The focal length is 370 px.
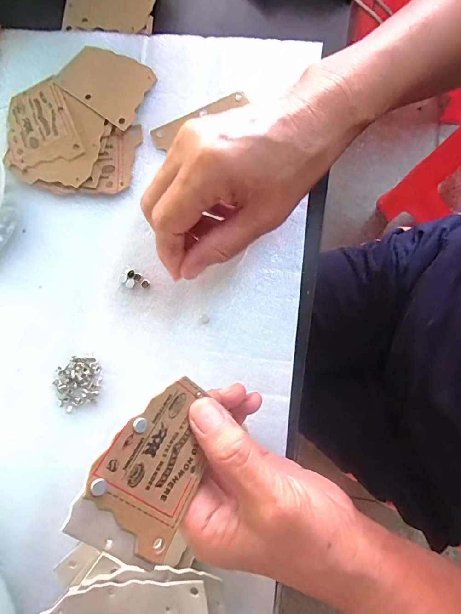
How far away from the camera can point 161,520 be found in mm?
178

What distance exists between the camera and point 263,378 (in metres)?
0.26

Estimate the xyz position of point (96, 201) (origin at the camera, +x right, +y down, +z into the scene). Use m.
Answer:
(-0.104, -0.081, 0.283)

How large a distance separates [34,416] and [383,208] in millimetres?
986

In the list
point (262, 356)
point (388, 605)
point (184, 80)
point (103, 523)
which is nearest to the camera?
point (103, 523)

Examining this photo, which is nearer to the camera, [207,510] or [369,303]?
[207,510]

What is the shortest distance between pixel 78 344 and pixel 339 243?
3.123 ft

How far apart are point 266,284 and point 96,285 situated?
0.416 ft

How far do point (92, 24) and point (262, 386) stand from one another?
0.34 meters

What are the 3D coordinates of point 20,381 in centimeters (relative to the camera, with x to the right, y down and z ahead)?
(-15.0, 5.3, 26.0)

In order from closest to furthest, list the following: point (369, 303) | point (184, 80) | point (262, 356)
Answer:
point (262, 356), point (184, 80), point (369, 303)

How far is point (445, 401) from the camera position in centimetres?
29.8

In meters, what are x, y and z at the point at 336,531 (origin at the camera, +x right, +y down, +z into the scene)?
(0.052, 0.111, 0.181)

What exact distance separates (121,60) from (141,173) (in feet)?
0.33

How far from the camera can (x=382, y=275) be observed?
411 millimetres

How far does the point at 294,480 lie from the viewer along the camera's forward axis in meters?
0.19

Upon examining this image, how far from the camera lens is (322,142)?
7.71 inches

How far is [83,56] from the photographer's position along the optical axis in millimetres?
300

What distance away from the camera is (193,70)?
0.959 ft

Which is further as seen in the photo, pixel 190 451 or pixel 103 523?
pixel 190 451

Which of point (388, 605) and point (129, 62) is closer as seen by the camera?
point (388, 605)

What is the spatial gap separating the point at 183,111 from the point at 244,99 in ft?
0.16

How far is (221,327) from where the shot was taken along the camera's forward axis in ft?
0.86
